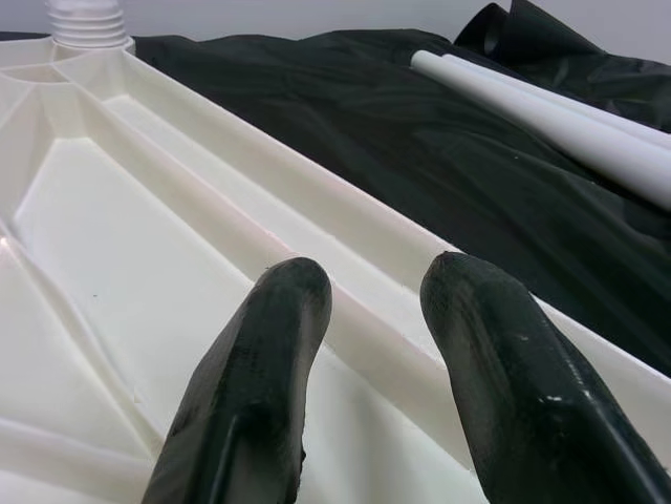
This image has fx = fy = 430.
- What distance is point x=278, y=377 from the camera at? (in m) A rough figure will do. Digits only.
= 0.06
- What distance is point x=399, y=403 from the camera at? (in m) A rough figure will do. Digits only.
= 0.14
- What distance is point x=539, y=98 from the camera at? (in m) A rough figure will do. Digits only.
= 0.35
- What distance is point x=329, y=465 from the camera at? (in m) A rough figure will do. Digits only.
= 0.12
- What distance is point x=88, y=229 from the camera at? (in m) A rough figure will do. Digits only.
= 0.18
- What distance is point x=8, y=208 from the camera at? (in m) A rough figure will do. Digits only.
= 0.18
